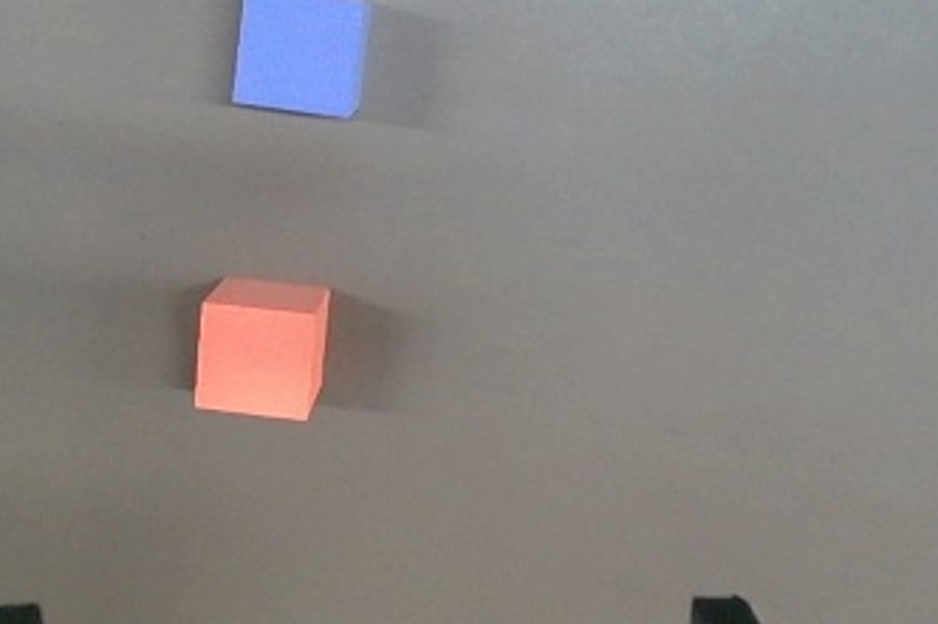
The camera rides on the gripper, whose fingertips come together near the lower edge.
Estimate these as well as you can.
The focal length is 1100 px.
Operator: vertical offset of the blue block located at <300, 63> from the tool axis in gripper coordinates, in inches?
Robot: Up 3.7 inches
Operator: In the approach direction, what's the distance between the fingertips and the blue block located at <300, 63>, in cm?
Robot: 40.6 centimetres
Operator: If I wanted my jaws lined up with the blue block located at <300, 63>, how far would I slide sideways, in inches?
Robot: Left 2.2 inches
